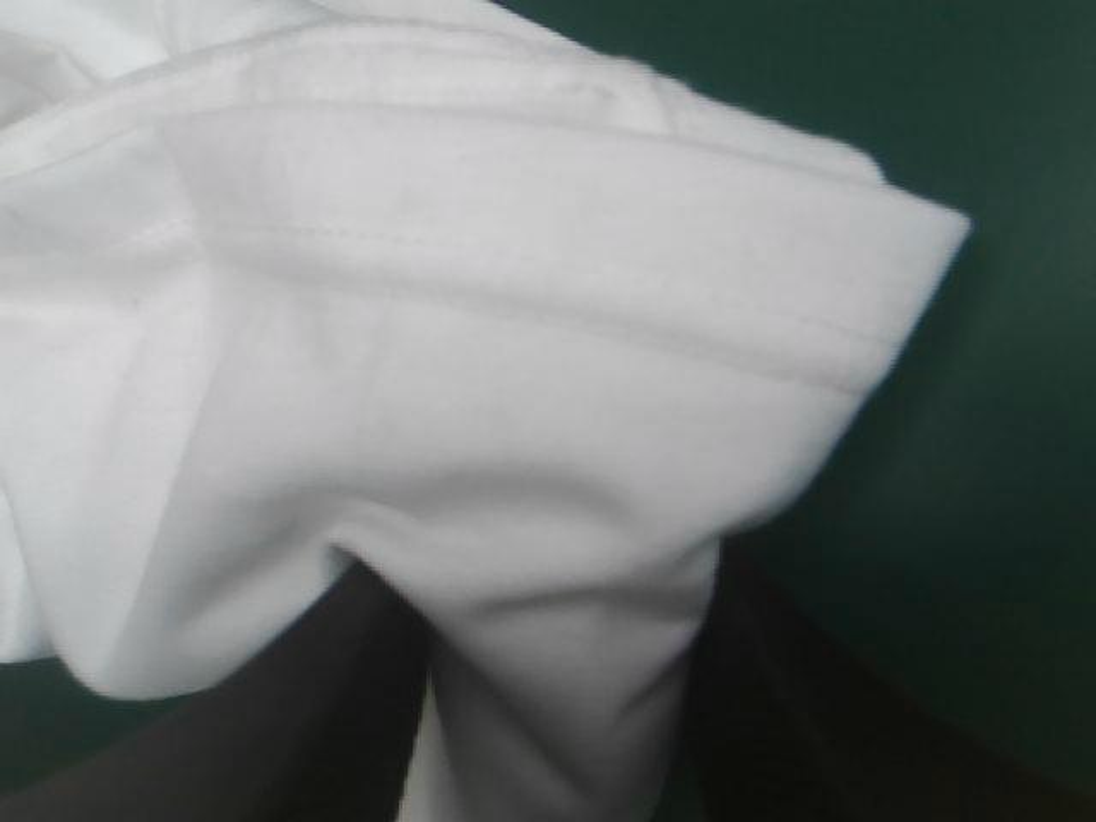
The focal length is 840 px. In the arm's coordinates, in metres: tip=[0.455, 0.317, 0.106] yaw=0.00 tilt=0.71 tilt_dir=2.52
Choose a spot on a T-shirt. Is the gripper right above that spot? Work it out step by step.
T-shirt: pixel (482, 343)
Spot straight below the gripper: (555, 593)
Error right in the picture: about 0.002 m
Error up in the picture: about 0.035 m
Picture right, in the arm's axes = (cos(yaw), sin(yaw)) = (cos(0.00), sin(0.00)) = (1.000, 0.000)
Picture up, in the arm's axes = (-sin(yaw), cos(yaw)) = (0.000, 1.000)
Move = error right * picture right + error up * picture up = 0.002 * (1.000, 0.000) + 0.035 * (0.000, 1.000) = (0.002, 0.035) m
Goal = tip + move = (0.455, 0.317) + (0.002, 0.035) = (0.457, 0.352) m
Distance to move = sqrt(0.002^2 + 0.035^2) = 0.035 m
Lined up (within 0.02 m)? 0.035 >= 0.02, so no
